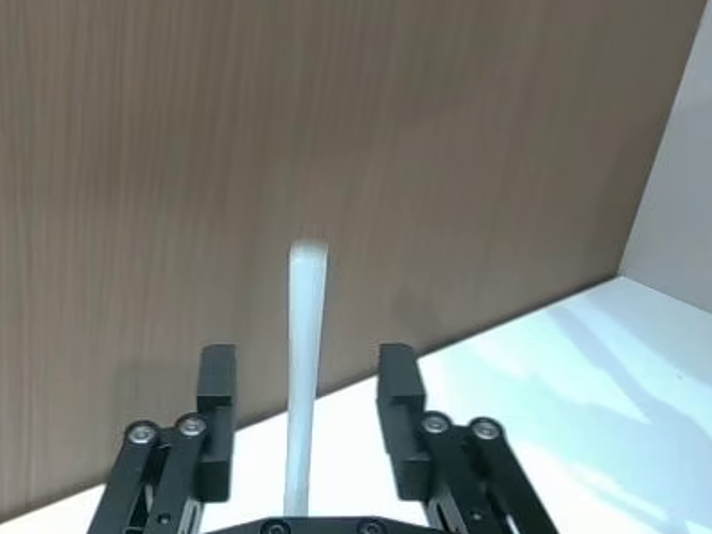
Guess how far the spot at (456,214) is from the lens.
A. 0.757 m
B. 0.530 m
B. 0.530 m
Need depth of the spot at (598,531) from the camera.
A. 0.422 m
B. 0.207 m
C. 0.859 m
A. 0.422 m
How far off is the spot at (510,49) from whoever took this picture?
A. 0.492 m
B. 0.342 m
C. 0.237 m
A. 0.492 m
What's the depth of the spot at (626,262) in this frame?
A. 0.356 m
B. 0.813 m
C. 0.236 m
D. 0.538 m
B. 0.813 m
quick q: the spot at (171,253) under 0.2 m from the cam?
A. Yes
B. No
B. No
